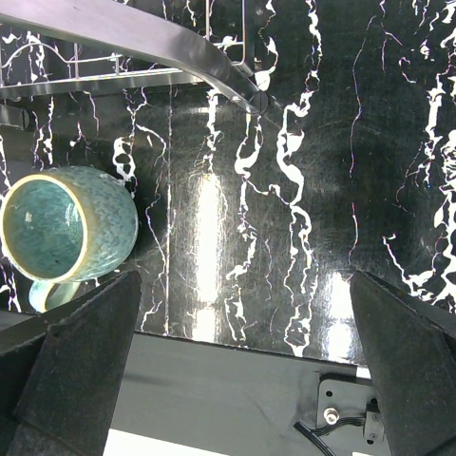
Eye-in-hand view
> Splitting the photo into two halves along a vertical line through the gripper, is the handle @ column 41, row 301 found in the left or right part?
left
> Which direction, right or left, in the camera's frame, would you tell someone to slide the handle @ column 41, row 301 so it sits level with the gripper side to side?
right
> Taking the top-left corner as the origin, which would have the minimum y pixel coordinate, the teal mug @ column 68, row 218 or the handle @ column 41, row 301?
the teal mug
